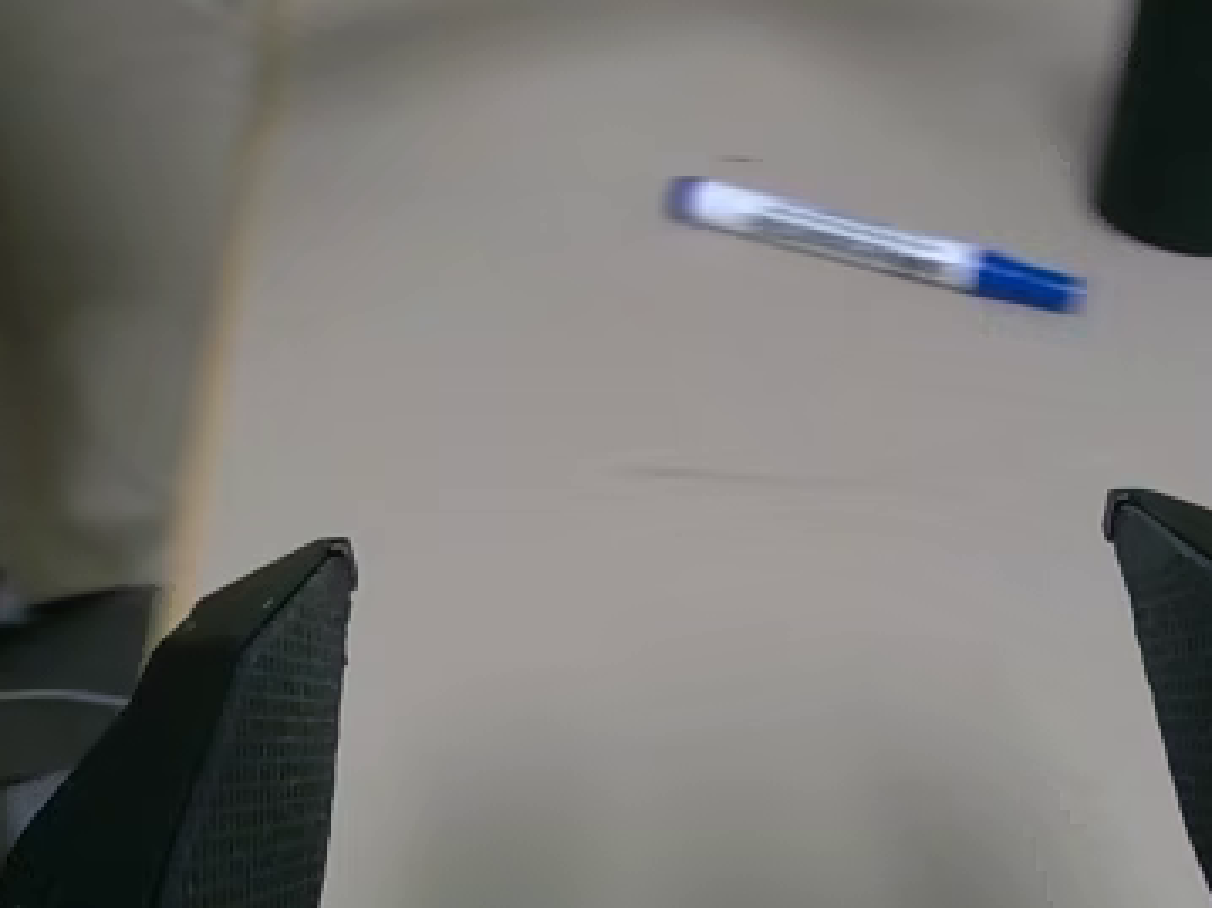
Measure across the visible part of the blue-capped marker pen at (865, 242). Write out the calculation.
Physical size ≈ 12.1 cm
Opposite edges: (671, 194), (1080, 296)
Size in the image = sqrt((1080 - 671)^2 + (296 - 194)^2) = 422 px
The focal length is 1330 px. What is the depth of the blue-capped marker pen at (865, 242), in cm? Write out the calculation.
Distance from the camera = focal length * physical size / size in the image = 1330 * 12.1 / 422 = 38.1 cm
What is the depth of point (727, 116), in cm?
46.5
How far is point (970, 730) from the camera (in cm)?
24.8
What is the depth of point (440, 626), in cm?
25.8
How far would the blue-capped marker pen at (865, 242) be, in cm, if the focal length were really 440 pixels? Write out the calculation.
Distance from the camera = focal length * physical size / size in the image = 440 * 12.1 / 422 = 12.6 cm
